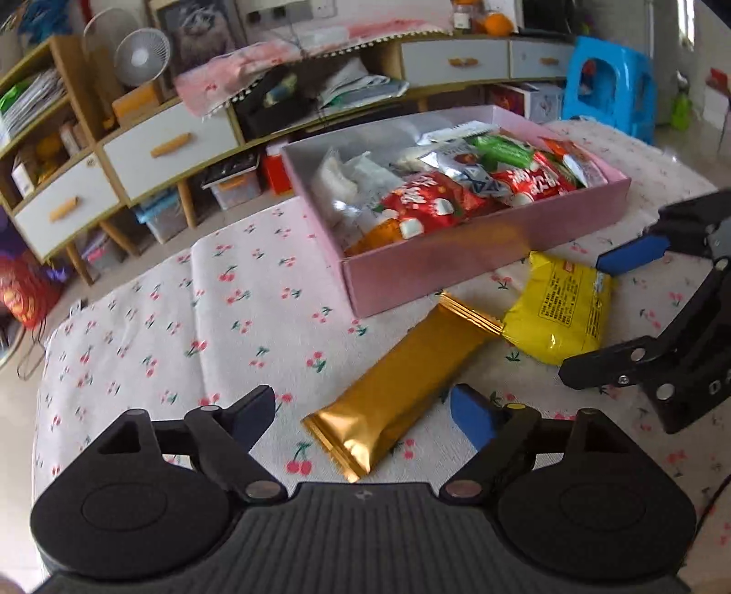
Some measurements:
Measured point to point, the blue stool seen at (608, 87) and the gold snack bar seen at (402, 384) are 67.3 in apart.
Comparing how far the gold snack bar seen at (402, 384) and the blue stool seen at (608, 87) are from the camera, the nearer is the gold snack bar.
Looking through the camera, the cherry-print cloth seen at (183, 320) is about 8.8 in away.
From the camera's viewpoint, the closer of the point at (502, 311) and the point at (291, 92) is the point at (502, 311).
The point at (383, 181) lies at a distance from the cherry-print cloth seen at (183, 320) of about 7.0 in.
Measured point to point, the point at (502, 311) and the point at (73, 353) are 13.5 in apart.
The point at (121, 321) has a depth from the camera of 9.4 in.
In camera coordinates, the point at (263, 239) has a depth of 10.5 in.
